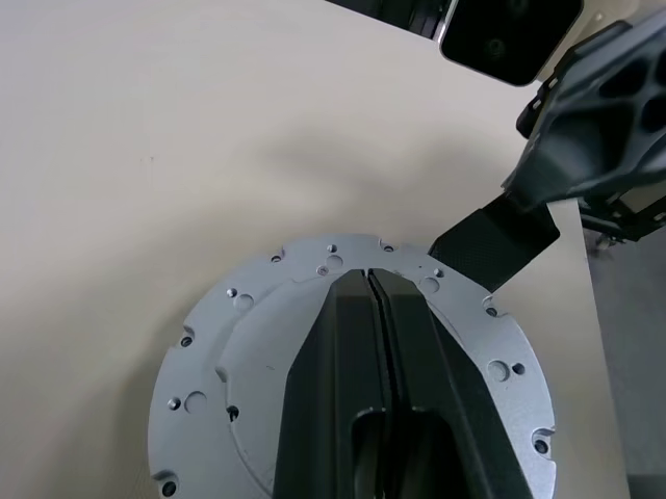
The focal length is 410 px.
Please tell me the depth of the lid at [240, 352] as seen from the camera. approx. 9.5 cm
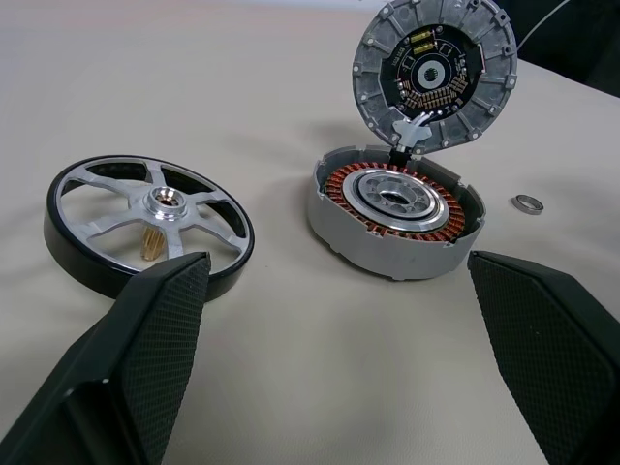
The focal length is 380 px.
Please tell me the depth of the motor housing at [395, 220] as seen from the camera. approx. 18.7 cm
